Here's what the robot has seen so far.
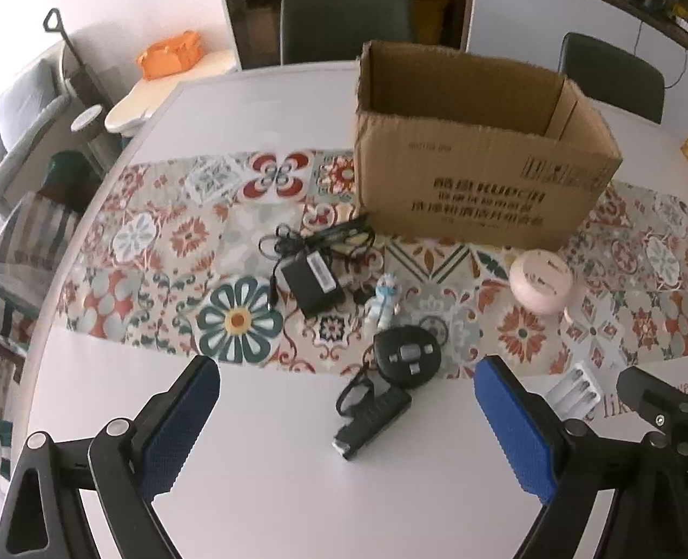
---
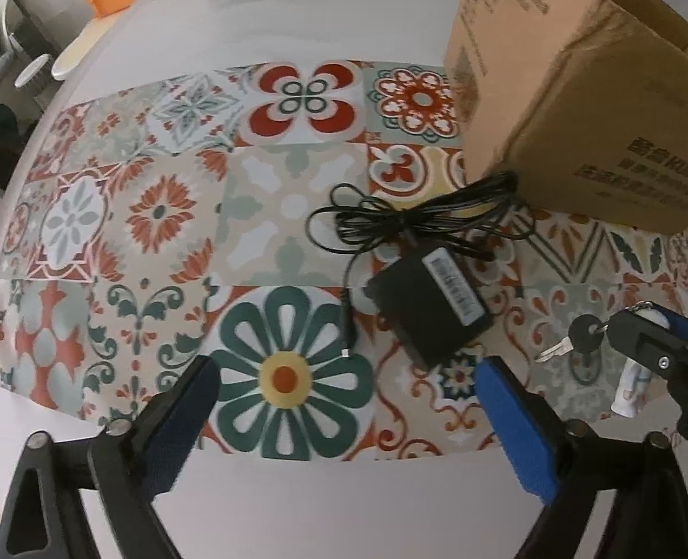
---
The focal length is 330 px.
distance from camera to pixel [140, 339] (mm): 169
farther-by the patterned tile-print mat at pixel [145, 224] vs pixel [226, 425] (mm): 35
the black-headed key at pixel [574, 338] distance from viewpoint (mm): 131
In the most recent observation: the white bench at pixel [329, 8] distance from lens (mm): 275
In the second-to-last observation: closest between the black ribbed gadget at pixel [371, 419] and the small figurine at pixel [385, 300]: black ribbed gadget
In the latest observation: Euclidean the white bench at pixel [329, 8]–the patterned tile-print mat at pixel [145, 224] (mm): 297
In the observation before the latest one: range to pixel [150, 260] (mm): 354
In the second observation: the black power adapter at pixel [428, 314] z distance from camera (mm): 147
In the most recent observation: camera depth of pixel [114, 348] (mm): 166
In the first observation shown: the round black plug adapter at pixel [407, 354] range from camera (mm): 259
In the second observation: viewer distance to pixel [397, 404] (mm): 162
